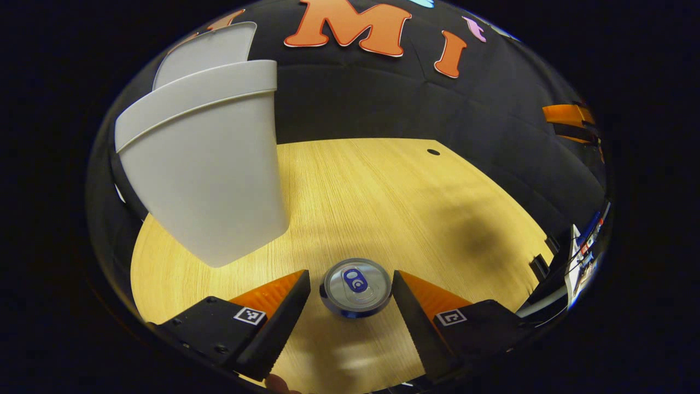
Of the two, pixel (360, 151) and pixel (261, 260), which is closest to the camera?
pixel (261, 260)
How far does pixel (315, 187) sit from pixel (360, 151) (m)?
about 0.257 m
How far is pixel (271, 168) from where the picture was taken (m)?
about 0.210 m
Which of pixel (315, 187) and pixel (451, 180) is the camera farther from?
pixel (451, 180)
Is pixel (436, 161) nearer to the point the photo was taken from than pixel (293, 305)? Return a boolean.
false
